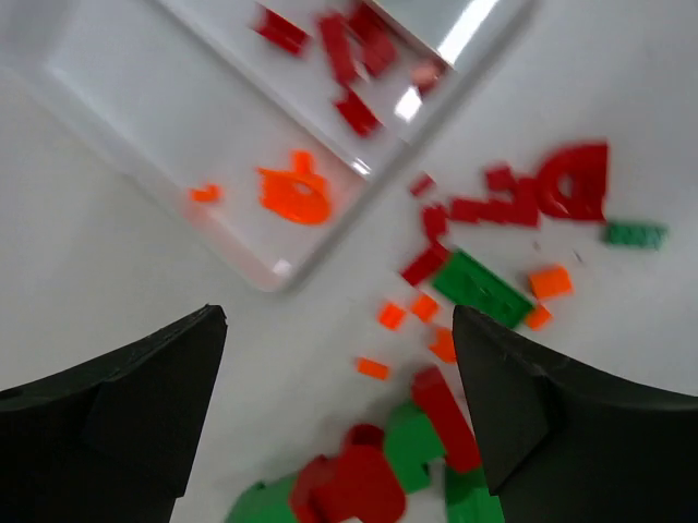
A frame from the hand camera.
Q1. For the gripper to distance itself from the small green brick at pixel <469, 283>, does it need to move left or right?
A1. Left.

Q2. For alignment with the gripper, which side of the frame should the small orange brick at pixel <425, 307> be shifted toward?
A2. Left.

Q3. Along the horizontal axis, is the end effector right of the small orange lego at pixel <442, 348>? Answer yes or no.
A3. No.

